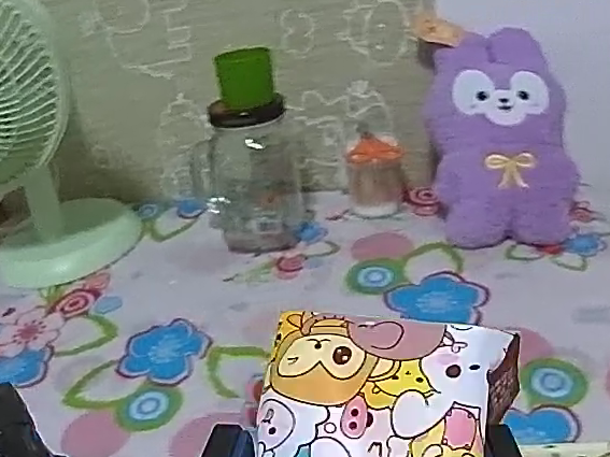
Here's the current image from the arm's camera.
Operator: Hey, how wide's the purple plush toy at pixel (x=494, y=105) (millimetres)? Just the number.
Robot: 118
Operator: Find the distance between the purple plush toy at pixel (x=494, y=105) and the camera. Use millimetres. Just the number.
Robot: 585
